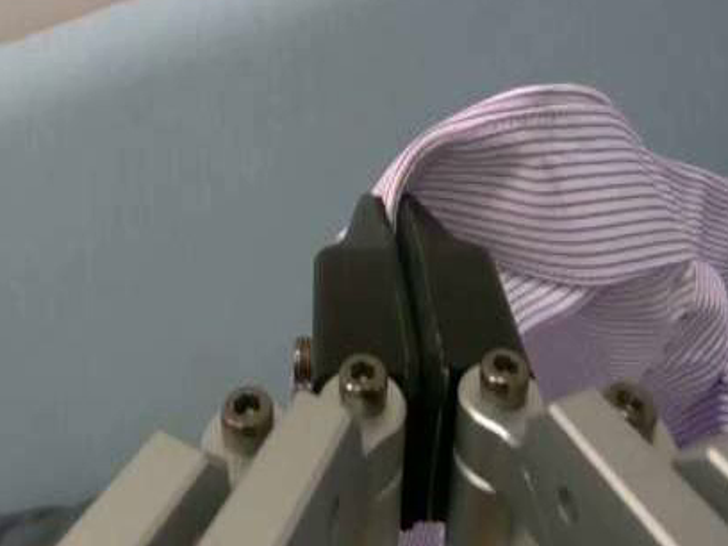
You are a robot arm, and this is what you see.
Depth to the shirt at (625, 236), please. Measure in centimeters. 15.4 cm.
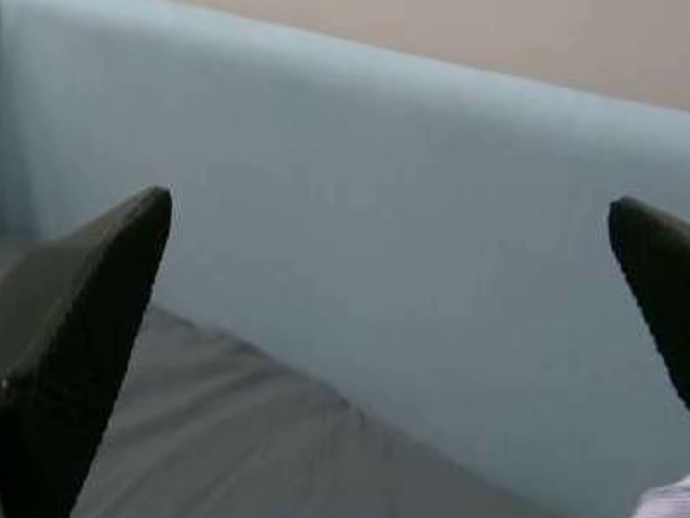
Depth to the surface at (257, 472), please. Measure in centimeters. 59.9 cm.
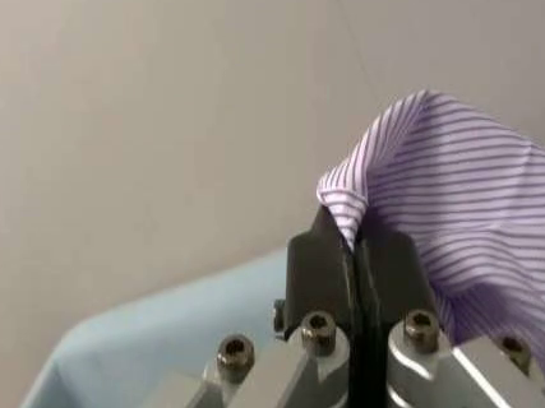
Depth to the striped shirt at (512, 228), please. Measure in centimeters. 14.1 cm.
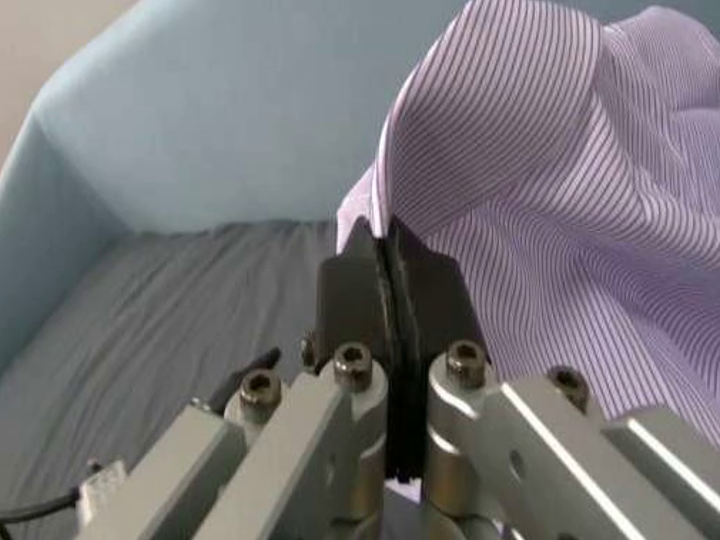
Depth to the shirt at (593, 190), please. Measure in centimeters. 16.2 cm.
